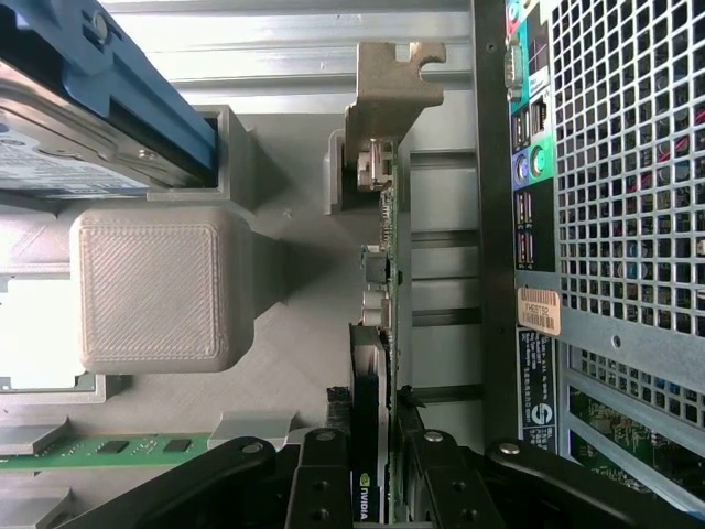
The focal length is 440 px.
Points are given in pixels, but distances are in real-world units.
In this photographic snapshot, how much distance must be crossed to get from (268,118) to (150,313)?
0.530 feet

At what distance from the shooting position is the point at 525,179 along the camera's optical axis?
7.39 inches

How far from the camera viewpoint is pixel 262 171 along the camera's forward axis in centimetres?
21.1

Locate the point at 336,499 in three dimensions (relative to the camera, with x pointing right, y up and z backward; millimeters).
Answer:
(-3, -41, -77)

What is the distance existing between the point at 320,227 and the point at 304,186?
0.84 inches

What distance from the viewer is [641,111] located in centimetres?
11.8

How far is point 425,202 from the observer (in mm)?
219

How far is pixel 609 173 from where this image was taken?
132mm

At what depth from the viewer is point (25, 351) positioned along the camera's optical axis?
19.3 centimetres

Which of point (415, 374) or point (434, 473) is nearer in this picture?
point (434, 473)

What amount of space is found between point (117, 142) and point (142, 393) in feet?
0.467

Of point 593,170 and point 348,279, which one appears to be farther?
point 348,279

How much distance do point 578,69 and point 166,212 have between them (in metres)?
0.143

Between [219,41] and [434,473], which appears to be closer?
[434,473]

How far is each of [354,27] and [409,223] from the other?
0.102 m

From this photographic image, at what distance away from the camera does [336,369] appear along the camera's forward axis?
215mm

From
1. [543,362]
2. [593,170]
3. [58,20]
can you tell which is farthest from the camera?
[543,362]

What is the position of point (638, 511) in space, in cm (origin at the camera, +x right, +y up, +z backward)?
(5.1, -4.3, -7.7)

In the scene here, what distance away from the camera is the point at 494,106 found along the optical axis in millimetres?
201

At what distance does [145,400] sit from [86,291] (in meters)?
0.161

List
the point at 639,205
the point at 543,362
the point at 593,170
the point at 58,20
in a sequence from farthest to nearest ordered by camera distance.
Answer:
1. the point at 543,362
2. the point at 593,170
3. the point at 639,205
4. the point at 58,20

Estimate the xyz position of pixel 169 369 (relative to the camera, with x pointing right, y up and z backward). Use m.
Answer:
(-0.031, -0.017, -0.074)

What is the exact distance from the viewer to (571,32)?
14.9cm
